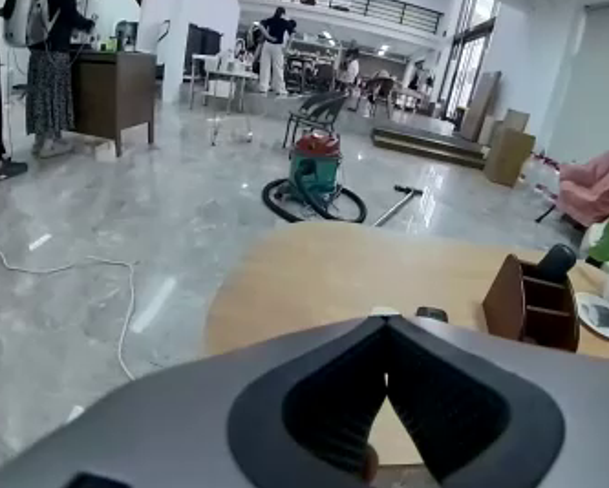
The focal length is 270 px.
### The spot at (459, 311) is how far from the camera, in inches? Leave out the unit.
16.9

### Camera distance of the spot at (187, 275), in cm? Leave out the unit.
111.5

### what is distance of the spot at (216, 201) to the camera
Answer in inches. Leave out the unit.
64.0

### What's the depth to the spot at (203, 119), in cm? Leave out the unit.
326.8

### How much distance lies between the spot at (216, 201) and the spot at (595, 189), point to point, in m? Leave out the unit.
2.909

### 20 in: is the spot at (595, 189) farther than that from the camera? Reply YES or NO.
YES

